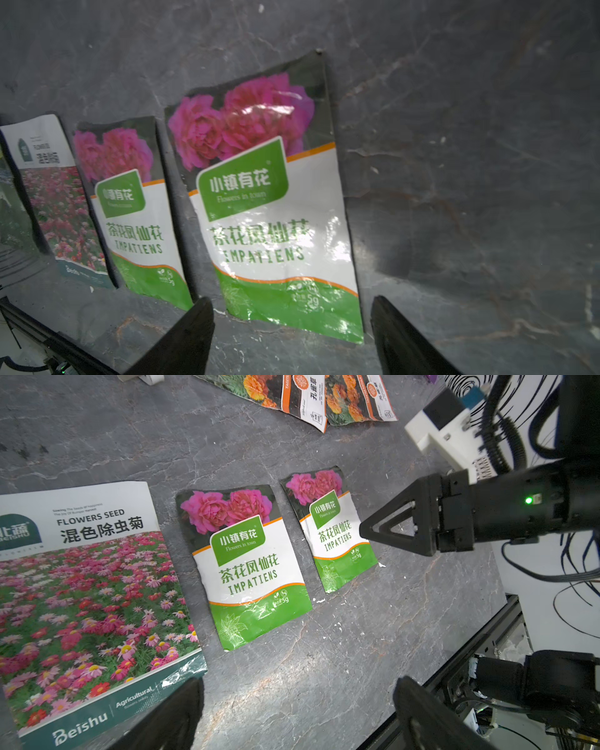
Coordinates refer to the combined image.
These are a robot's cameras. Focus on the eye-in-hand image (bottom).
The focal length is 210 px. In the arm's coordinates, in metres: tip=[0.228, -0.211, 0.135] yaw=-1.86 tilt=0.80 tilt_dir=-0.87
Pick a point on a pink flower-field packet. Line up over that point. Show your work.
Pink flower-field packet: at (88, 598)
Where the gripper would land: (233, 641)
Gap right in the picture: about -0.109 m
Gap up in the picture: about 0.037 m
Picture right, in the arm's axes = (cos(yaw), sin(yaw)) = (cos(-1.86), sin(-1.86)) = (-0.285, -0.958)
Picture up, in the arm's axes = (-sin(yaw), cos(yaw)) = (0.958, -0.285)
Move = gap right * picture right + gap up * picture up = -0.109 * (-0.285, -0.958) + 0.037 * (0.958, -0.285) = (0.067, 0.094) m
Goal = tip + move = (0.228, -0.211) + (0.067, 0.094) = (0.295, -0.117) m
Distance to move = sqrt(0.067^2 + 0.094^2) = 0.115 m
Lined up already (within 0.02 m)? 0.115 >= 0.02, so no
